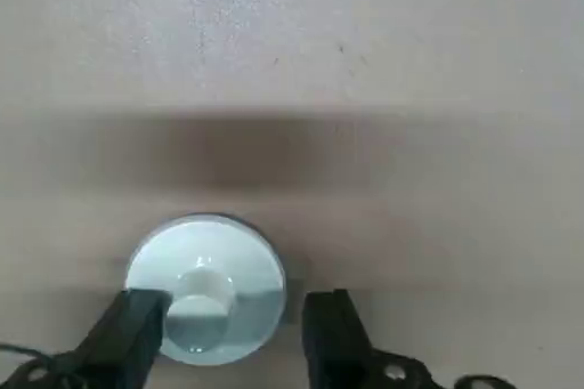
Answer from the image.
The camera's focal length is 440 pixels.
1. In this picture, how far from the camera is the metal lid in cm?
14.8
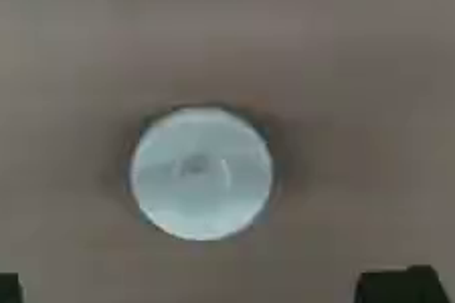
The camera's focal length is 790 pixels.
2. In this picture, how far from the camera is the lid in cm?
34.4
